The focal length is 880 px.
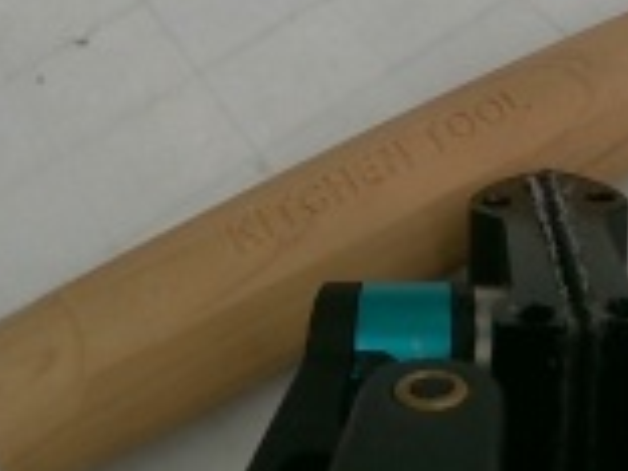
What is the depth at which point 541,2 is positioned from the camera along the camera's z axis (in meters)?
0.130

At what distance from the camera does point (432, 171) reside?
0.093m

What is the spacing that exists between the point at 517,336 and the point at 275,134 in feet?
0.216

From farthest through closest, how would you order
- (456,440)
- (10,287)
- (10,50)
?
1. (10,50)
2. (10,287)
3. (456,440)

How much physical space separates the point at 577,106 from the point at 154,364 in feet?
0.187

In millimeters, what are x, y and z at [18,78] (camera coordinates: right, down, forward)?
(-46, -25, 146)

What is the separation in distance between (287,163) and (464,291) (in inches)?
2.01

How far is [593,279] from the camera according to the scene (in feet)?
0.245

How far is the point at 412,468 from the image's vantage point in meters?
0.060

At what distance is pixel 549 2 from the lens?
0.129 metres

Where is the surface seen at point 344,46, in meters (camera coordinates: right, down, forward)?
(0.005, -0.029, 0.134)

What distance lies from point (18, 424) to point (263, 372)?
0.089 ft

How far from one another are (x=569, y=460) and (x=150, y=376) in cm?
5.0

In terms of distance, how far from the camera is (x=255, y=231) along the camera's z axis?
0.352 feet

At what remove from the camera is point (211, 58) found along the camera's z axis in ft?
0.456

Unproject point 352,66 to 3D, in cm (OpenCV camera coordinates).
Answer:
(0.6, -2.5, 13.2)

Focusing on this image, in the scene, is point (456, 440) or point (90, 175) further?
point (90, 175)

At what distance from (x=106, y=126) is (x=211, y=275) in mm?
42

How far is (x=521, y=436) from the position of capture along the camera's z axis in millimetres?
73

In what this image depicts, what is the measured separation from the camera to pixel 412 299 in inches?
3.19

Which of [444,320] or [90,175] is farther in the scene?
[90,175]

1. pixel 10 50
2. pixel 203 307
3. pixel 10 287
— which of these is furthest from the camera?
pixel 10 50

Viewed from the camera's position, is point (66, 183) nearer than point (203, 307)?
No
